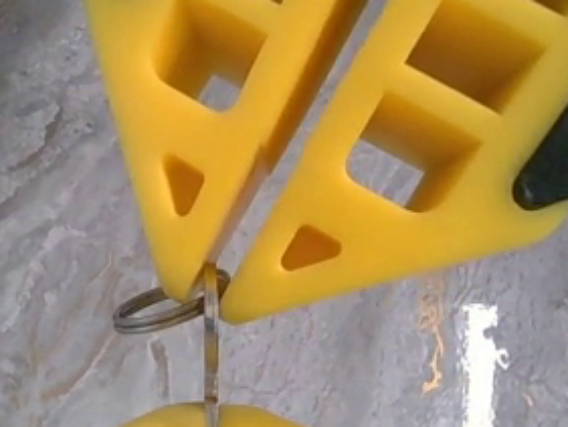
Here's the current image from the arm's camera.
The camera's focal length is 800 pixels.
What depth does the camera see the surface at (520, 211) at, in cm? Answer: 8.3 cm
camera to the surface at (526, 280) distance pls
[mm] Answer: 377 mm
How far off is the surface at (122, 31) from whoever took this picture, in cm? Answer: 8.7 cm
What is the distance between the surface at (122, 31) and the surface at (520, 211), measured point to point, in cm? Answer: 4.7 cm
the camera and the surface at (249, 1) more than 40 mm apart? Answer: Yes
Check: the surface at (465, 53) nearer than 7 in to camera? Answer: Yes
